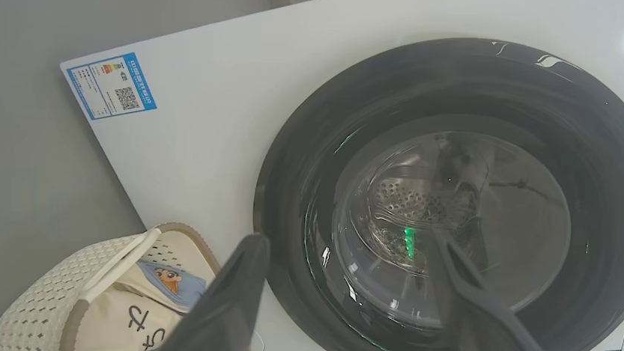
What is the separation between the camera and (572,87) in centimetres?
33.5

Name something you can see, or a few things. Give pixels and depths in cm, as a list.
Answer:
- door [462,78]: 35.0 cm

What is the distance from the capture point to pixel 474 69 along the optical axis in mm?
348

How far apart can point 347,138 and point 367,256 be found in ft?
0.67

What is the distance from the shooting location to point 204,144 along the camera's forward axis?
0.48m

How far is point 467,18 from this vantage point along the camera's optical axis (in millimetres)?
356

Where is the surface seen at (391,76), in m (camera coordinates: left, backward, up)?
(-0.080, -0.371, 0.099)

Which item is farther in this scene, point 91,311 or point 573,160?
point 91,311

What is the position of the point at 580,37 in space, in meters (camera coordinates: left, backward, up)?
(-0.263, -0.339, 0.138)

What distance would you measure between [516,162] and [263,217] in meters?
0.31

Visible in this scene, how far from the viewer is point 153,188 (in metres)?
0.52

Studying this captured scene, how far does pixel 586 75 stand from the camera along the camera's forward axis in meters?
0.33

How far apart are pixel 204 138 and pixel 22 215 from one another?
22.7 cm

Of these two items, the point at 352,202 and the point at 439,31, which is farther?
the point at 352,202

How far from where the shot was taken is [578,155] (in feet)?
1.19

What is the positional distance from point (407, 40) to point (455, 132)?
0.11 metres

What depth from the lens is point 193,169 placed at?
495mm
